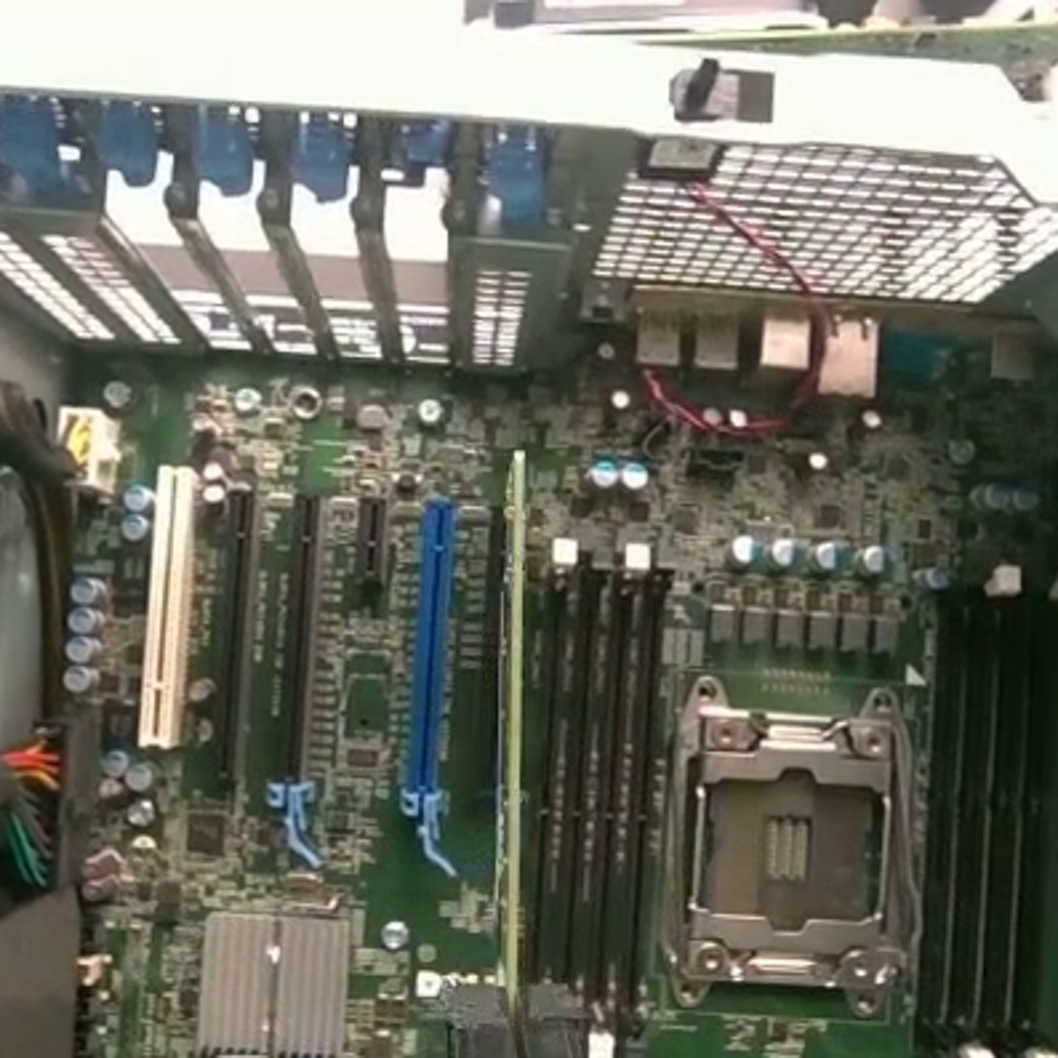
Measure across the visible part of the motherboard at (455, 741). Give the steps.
Physical span: about 30.0 cm
Endpoints: (103, 727), (1057, 765)
Span in the image = sqrt((1057 - 103)^2 + (765 - 727)^2) = 955 px
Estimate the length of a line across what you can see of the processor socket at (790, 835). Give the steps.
Physical span: about 8.3 cm
Endpoints: (779, 983), (799, 715)
Span in the image = sqrt((799 - 779)^2 + (983 - 715)^2) = 269 px
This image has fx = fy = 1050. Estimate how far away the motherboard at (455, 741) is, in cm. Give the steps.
Distance = focal length * physical span / span in the image = 1050 * 30.0 / 955 = 33.0 cm
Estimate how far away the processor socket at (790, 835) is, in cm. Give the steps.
Distance = focal length * physical span / span in the image = 1050 * 8.3 / 269 = 32.4 cm
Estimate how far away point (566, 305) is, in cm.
31.5
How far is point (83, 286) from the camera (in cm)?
27.5
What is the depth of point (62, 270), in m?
0.264
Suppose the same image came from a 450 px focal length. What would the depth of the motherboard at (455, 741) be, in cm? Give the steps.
Distance = focal length * physical span / span in the image = 450 * 30.0 / 955 = 14.1 cm
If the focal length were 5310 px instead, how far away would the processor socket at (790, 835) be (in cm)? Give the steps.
Distance = focal length * physical span / span in the image = 5310 * 8.3 / 269 = 163.8 cm
